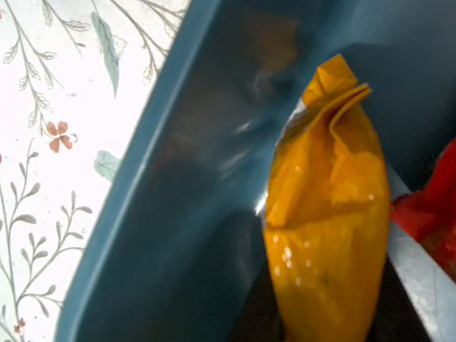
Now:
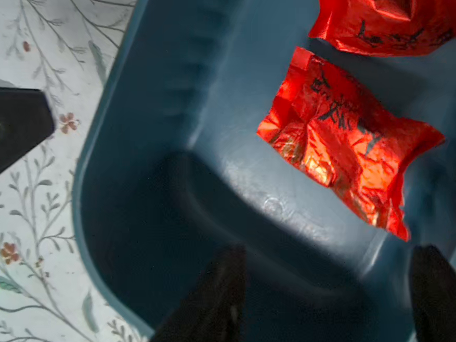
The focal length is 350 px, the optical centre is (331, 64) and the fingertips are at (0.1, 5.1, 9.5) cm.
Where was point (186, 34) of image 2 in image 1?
[276, 24]
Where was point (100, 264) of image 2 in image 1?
out of view
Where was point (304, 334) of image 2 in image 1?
out of view
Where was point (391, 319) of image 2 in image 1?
out of view
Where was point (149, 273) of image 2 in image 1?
out of view
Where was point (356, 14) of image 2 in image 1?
out of view
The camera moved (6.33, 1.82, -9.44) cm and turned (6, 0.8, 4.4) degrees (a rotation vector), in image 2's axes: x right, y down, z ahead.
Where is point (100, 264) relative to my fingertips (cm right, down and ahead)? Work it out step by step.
Same point in image 1: out of view, so can't triangulate
Depth by eye ≈ 16.2 cm
Right of the camera ≈ -10.7 cm
Down from the camera ≈ 8.6 cm
From the fingertips = (right, down, depth) - fingertips = (-10.7, 8.6, 16.2) - (0.1, 5.1, 9.5) = (-10.8, 3.5, 6.7) cm
Is that point where the fingertips would close? no
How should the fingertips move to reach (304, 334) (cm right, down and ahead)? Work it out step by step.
Same point in image 1: out of view, so can't triangulate
Depth by eye ≈ 18.7 cm
Right of the camera ≈ -1.4 cm
Down from the camera ≈ 13.5 cm
From the fingertips = (right, down, depth) - fingertips = (-1.4, 13.5, 18.7) - (0.1, 5.1, 9.5) = (-1.5, 8.4, 9.2) cm
Is that point where the fingertips would close? no
